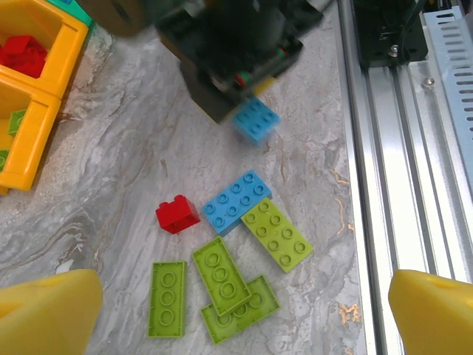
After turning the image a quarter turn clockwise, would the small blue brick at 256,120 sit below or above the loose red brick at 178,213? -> Below.
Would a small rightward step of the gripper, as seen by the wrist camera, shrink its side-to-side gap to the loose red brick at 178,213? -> No.
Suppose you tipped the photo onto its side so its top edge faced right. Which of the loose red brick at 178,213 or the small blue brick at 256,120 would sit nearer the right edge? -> The small blue brick.
